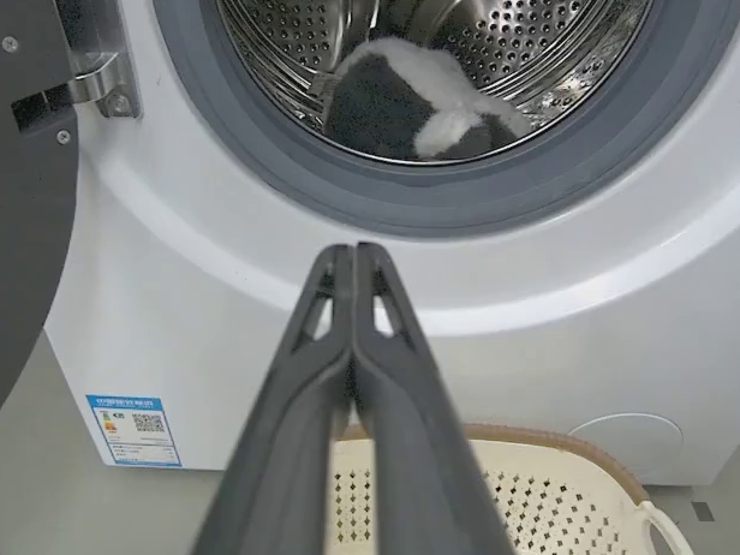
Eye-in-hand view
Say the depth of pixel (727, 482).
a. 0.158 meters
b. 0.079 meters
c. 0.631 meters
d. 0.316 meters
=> c
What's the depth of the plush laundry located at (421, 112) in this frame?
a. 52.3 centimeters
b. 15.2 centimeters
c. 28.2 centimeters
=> a
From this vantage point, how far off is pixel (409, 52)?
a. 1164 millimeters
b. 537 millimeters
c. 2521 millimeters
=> b
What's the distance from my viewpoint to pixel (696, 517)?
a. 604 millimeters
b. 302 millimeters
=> a
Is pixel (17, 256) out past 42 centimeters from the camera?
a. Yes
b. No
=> b
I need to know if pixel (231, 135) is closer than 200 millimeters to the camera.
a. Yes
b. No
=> b
